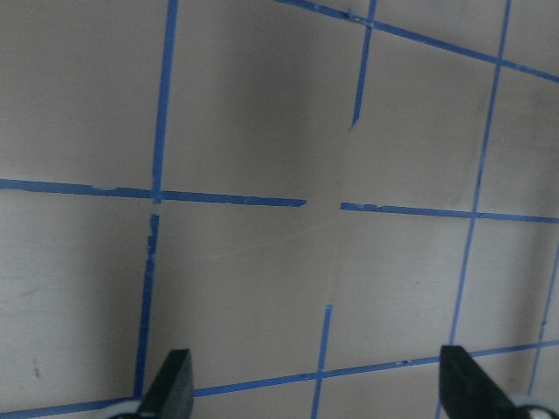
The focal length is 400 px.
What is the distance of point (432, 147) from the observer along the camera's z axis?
0.601m

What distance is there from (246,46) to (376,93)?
0.186m

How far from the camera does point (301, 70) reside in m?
0.518

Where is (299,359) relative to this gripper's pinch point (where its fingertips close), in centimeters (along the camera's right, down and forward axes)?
(1.2, 15.4, 41.8)

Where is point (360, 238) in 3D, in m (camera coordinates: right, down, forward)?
(0.113, 0.040, 0.582)

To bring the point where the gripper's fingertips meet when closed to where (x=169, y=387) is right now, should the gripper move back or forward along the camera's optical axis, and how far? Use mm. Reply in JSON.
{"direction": "back", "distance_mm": 39}

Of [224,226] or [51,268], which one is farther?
[224,226]

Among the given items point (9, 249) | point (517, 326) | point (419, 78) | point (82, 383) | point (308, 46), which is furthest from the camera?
point (517, 326)

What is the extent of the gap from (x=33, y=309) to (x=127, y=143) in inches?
7.63

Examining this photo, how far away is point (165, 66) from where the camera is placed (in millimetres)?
445

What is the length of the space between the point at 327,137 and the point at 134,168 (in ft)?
0.815

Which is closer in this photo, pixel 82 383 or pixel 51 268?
pixel 51 268

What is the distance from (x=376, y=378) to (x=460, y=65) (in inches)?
19.41

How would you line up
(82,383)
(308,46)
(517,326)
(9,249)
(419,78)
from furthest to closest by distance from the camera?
(517,326) > (419,78) > (308,46) > (82,383) > (9,249)

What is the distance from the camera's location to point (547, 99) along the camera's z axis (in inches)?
26.31

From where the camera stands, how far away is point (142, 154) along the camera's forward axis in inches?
17.52

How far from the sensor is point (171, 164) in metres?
0.465

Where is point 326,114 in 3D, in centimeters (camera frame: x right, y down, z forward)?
(5.9, -12.8, 53.7)

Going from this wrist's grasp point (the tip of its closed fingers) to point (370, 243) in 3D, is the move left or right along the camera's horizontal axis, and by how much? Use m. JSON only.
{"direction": "right", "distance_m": 0.117}

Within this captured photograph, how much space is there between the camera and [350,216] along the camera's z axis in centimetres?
57.1

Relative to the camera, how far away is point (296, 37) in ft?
1.672

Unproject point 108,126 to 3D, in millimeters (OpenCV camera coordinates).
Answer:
(-180, -89, 422)

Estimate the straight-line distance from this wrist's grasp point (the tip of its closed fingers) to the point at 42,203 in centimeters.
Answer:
35.0

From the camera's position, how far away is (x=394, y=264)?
2.007 ft

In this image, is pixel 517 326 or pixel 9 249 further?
pixel 517 326

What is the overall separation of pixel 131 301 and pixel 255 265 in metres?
0.162

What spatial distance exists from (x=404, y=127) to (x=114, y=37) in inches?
15.28
